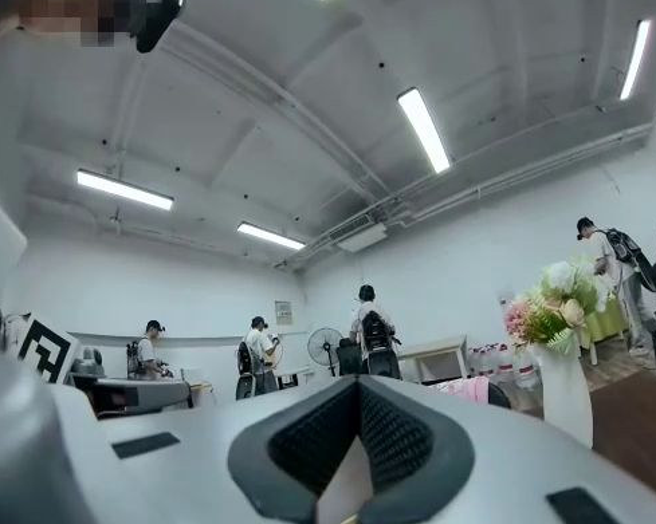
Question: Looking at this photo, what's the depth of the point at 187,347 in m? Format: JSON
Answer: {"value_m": 2.78}

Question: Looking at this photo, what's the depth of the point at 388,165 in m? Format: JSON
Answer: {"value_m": 2.98}

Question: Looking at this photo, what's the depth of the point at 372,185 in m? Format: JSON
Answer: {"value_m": 3.28}

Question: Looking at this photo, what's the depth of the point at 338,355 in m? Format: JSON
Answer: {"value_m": 3.37}

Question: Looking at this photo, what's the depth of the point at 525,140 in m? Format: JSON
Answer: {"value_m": 2.14}

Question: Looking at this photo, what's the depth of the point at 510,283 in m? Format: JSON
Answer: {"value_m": 2.17}

